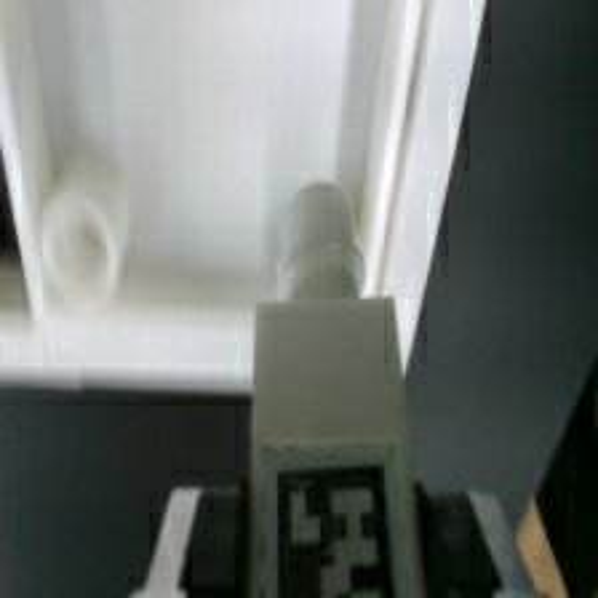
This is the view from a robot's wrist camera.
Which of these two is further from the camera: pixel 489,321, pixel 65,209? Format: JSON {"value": "pixel 489,321"}
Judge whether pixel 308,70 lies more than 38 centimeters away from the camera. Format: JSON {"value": false}
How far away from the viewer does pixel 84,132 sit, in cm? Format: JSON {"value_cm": 19.4}
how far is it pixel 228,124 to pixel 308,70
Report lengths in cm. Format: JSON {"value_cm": 4.0}
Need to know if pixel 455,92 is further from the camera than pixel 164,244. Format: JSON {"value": false}
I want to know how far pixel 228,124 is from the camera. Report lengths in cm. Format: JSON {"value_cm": 20.0}
